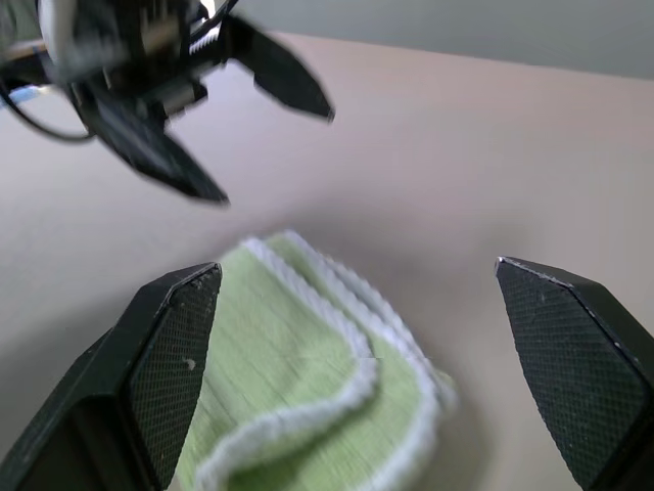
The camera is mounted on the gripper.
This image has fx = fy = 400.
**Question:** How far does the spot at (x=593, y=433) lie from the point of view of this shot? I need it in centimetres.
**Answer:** approximately 6.6 cm

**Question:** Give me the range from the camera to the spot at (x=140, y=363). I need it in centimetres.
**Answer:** approximately 6.1 cm

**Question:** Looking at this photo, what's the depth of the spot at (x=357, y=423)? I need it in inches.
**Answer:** approximately 6.7 in

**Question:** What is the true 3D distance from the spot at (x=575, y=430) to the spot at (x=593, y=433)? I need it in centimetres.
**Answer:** approximately 0.4 cm

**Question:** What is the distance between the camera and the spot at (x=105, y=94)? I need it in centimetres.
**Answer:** approximately 16.8 cm

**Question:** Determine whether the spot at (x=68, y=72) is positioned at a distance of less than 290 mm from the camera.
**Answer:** yep

